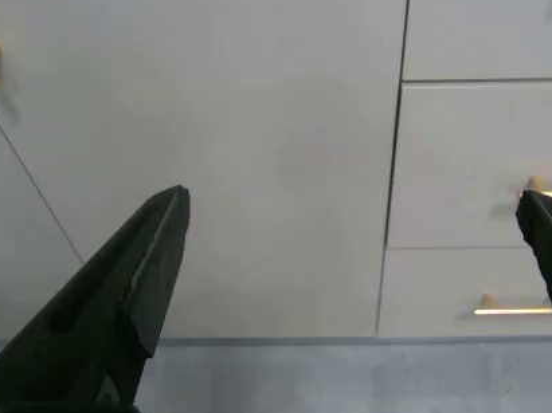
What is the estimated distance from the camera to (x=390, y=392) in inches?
28.63

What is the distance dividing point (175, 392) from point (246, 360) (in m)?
0.131

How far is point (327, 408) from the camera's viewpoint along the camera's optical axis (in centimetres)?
72.4

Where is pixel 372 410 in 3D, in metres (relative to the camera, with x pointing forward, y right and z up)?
(0.709, 0.161, -0.342)

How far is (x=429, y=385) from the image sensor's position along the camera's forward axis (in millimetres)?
725

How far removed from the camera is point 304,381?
0.762m

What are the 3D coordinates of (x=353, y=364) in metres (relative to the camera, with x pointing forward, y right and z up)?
(0.771, 0.140, -0.284)

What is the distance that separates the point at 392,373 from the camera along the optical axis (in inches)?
29.48

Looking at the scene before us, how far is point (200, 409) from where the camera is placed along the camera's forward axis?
75.1 cm

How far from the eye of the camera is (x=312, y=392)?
0.747m

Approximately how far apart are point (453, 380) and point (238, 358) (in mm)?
384

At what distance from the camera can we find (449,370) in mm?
737

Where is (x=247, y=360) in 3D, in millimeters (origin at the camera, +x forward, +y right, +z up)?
(804, -50, -281)

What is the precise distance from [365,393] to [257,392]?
188 millimetres

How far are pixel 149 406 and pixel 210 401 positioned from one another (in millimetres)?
103

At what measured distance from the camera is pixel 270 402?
0.744 meters
